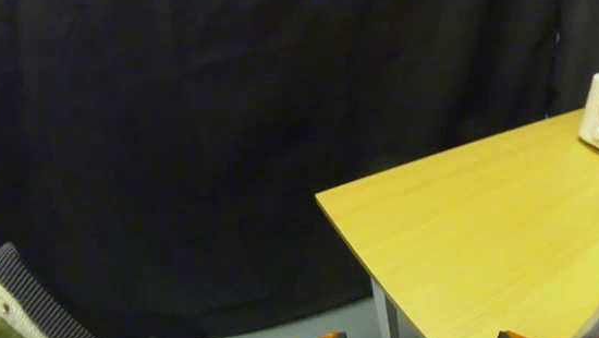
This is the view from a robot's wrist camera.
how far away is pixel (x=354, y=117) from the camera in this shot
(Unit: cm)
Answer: 68.6 cm
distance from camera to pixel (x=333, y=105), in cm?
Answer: 66.2 cm
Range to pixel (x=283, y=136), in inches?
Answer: 26.7 in
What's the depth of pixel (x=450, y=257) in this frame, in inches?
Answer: 14.2 in
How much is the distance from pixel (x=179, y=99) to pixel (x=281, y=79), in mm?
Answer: 189 mm
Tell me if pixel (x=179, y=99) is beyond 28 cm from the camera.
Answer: yes
